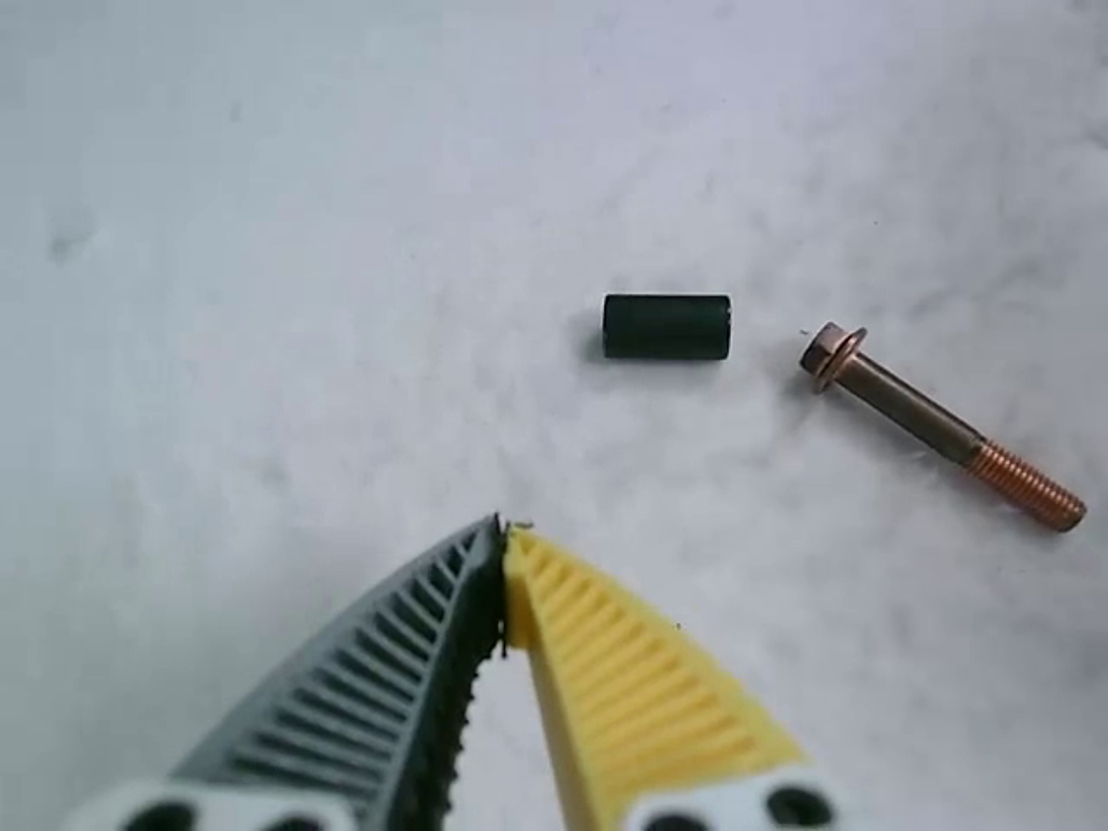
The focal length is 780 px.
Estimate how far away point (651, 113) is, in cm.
24.6
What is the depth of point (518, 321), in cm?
21.8
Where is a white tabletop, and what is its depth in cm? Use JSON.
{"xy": [262, 260], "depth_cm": 23.4}
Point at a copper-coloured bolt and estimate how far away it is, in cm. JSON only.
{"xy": [935, 425], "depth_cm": 18.7}
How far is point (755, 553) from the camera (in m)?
0.19
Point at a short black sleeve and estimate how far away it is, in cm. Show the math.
Location: (667, 328)
Edges: (601, 326), (729, 328)
Size in pixels = sqrt((729 - 601)^2 + (328 - 326)^2) = 128 px
Physical size: about 3.2 cm
Depth = focal length * physical size / size in pixels = 780 * 3.2 / 128 = 19.5 cm
